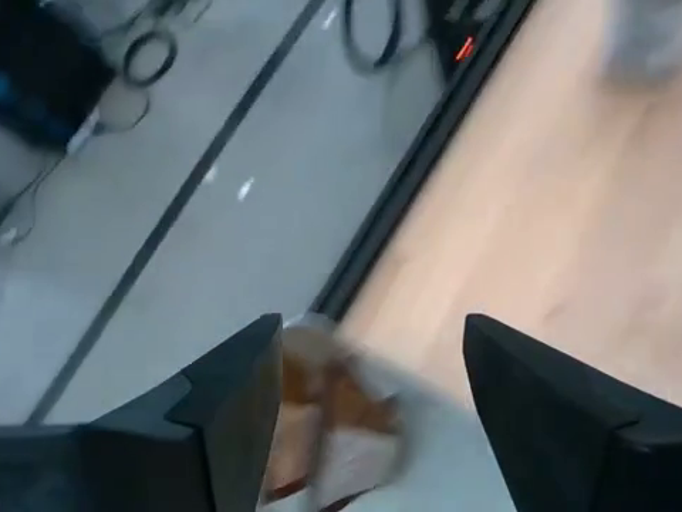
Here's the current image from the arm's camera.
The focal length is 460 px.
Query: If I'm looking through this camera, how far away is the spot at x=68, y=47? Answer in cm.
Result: It's about 186.6 centimeters away.
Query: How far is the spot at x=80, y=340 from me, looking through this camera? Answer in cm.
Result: That's 156.9 centimeters.
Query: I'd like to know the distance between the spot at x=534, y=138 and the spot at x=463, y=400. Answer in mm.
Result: roughly 194 millimeters
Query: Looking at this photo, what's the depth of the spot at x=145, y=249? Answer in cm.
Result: The depth is 161.0 centimeters.
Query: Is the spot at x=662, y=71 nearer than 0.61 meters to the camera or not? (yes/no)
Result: yes
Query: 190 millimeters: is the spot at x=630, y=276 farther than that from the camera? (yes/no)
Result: yes
